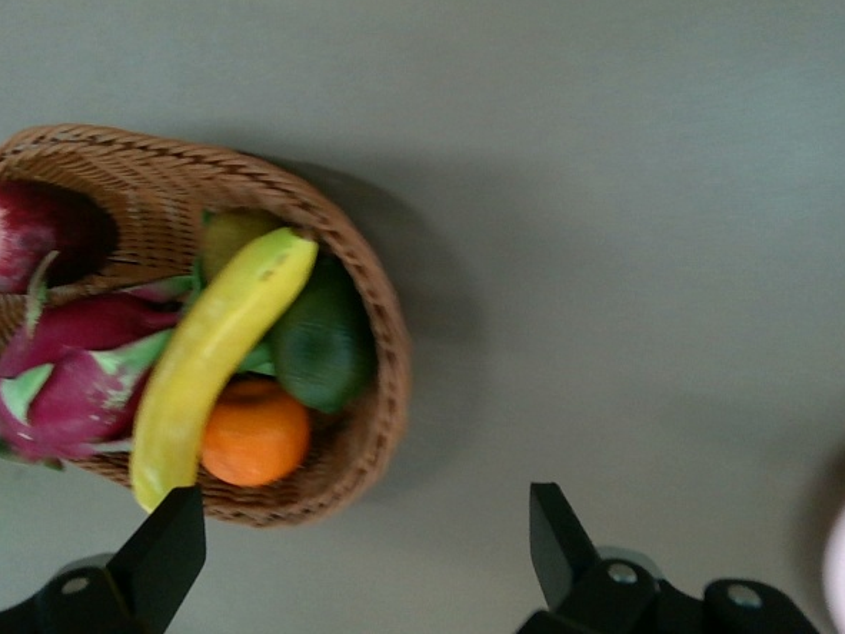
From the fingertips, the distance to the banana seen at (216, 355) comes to 177mm.
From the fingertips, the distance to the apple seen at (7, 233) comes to 298mm.
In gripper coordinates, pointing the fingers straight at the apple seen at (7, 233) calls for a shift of 226mm left and 75mm up.
